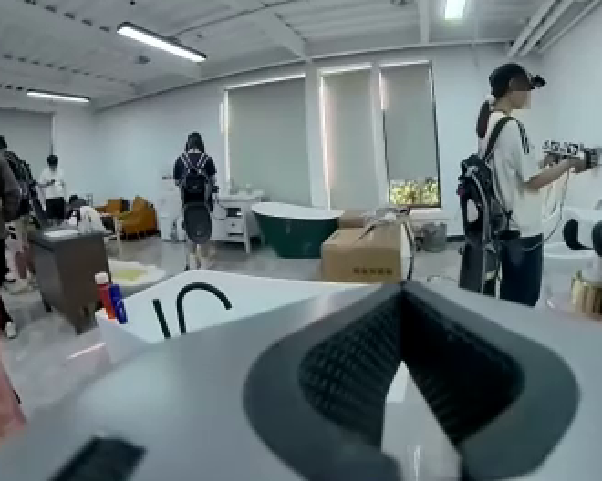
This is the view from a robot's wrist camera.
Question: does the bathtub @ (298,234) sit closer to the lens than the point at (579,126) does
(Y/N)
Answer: N

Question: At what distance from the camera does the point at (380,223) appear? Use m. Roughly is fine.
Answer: 2.3 m

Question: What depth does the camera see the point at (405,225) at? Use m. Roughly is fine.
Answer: 2.3 m

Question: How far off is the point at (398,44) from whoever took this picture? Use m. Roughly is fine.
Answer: 2.7 m

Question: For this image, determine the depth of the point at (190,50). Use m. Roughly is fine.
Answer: 2.8 m

